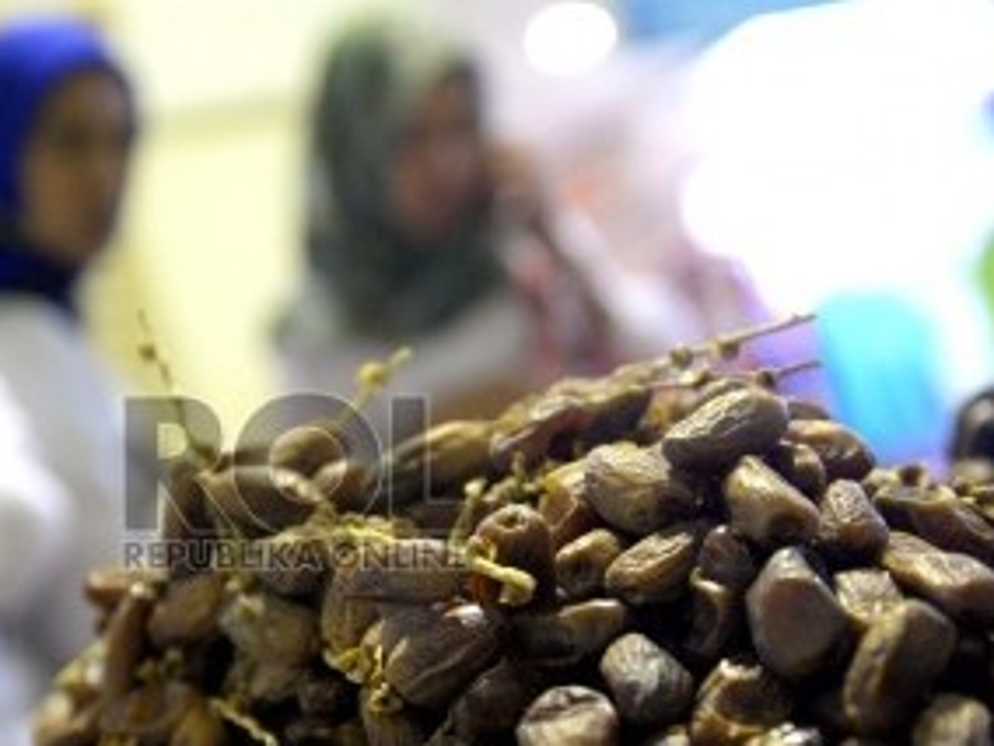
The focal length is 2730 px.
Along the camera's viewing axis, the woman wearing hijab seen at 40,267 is 272 cm out.
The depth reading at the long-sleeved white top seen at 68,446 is 257 cm.
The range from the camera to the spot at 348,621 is 165 cm.
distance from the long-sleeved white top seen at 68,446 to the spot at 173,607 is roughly 86 cm
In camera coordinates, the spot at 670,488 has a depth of 163 cm.
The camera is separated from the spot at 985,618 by 157 cm.
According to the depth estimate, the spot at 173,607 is 173 cm from the camera.
